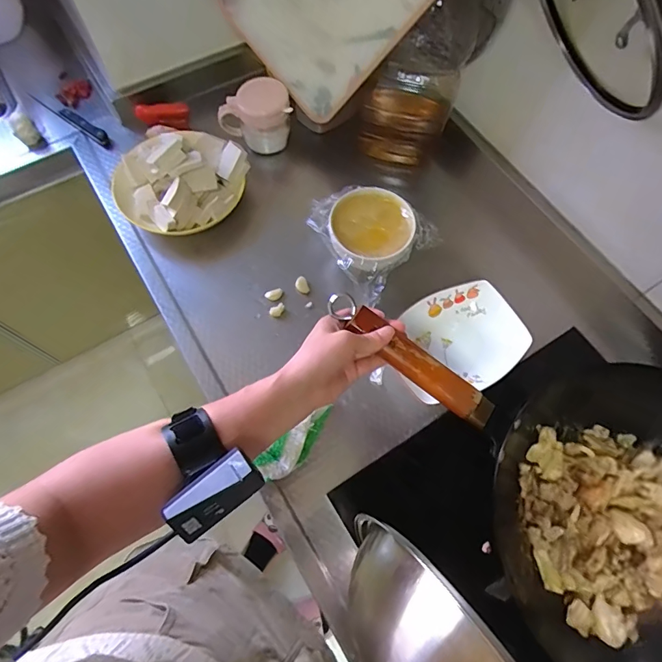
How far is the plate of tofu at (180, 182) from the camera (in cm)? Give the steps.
Endpoints: (111, 181), (245, 181)
True span ~ 20.9 cm
Span in the image = 245 - 111 = 134 px
Focal length ~ 440 px
Distance = focal length * true span / span in the image = 440 * 20.9 / 134 = 68.6 cm
